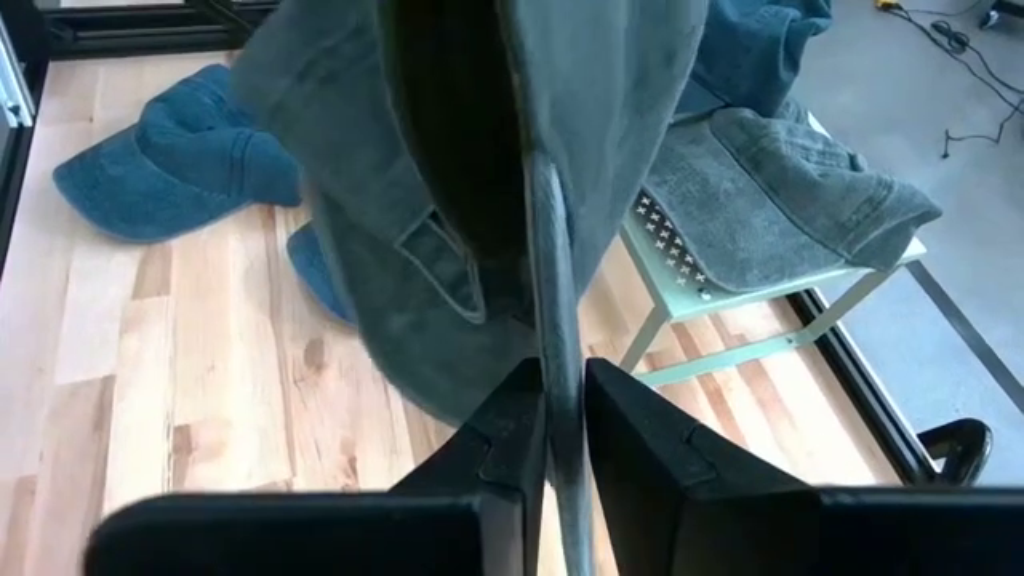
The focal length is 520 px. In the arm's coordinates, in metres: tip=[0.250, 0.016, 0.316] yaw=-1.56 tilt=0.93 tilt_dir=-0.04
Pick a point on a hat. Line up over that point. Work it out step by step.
Hat: at (551, 346)
Where the gripper would land: (572, 376)
Offset right in the picture ≈ -0.006 m
Offset up in the picture ≈ -0.002 m
Picture right, in the arm's axes = (cos(yaw), sin(yaw)) = (cos(-1.56), sin(-1.56)) = (0.011, -1.000)
Picture up, in the arm's axes = (-sin(yaw), cos(yaw)) = (1.000, 0.011)
Move = offset right · picture right + offset up · picture up = -0.006 · (0.011, -1.000) + (-0.002) · (1.000, 0.011) = (-0.002, 0.006) m
Goal = tip + move = (0.250, 0.016) + (-0.002, 0.006) = (0.248, 0.022) m
Distance to move = √((-0.002)² + 0.006²) = 0.006 m
Lined up before moving (within 0.02 m)? 0.006 < 0.02, so yes
